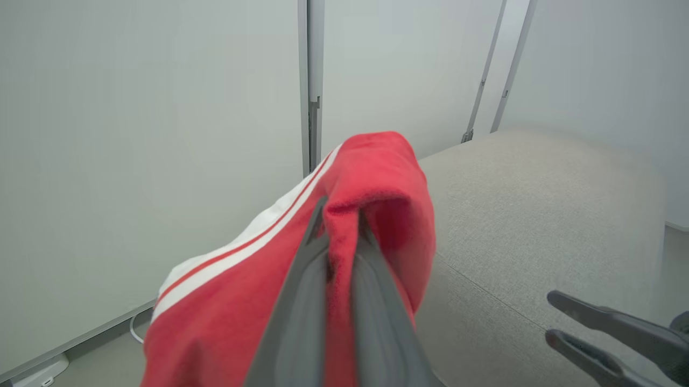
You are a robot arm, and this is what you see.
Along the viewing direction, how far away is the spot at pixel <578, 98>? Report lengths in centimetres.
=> 103.7 centimetres.
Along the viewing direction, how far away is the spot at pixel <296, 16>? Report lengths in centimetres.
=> 61.1 centimetres.
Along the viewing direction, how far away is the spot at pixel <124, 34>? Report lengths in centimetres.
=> 41.7 centimetres.
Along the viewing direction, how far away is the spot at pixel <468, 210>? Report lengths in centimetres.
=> 51.0 centimetres.
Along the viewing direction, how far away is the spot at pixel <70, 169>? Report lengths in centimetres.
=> 43.5 centimetres.
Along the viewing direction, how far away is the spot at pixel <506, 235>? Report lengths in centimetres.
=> 44.8 centimetres.
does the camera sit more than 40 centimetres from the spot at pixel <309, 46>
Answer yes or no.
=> Yes.
